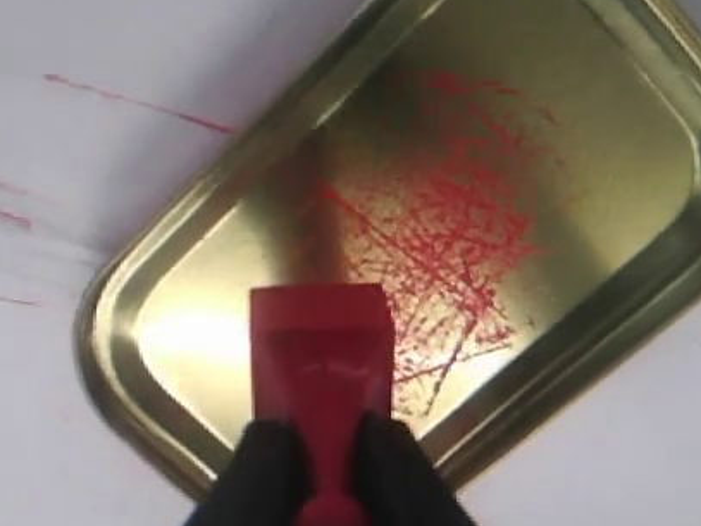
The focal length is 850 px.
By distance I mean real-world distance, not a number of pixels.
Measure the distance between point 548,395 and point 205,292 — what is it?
0.239ft

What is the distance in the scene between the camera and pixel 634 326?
0.171 metres

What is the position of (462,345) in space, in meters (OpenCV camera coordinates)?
(0.023, 0.017, 0.174)

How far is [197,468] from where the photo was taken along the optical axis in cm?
18.0

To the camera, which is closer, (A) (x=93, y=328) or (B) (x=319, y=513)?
(B) (x=319, y=513)

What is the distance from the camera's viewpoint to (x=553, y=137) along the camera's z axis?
16.1 centimetres

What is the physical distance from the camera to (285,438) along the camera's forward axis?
107mm

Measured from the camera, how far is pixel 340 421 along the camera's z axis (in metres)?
0.112

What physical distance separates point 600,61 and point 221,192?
0.074 metres

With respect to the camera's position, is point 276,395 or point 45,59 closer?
point 276,395

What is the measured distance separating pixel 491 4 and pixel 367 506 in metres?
0.094

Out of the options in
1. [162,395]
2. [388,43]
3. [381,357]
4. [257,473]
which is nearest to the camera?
[257,473]

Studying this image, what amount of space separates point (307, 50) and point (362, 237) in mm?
37

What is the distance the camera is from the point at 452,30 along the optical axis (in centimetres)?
15.4

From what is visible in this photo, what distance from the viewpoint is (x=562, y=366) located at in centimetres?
17.5

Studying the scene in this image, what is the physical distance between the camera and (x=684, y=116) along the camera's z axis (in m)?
0.160

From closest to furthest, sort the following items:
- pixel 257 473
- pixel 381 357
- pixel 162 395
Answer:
pixel 257 473
pixel 381 357
pixel 162 395

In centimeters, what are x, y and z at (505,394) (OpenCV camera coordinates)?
(3.2, 2.7, 17.7)

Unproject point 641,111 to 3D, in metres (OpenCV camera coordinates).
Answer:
(0.054, -0.028, 0.160)

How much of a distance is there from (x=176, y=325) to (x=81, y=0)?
0.064 m

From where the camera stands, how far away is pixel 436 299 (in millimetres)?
171

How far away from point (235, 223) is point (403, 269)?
0.113 ft

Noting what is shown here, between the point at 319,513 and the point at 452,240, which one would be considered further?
the point at 452,240
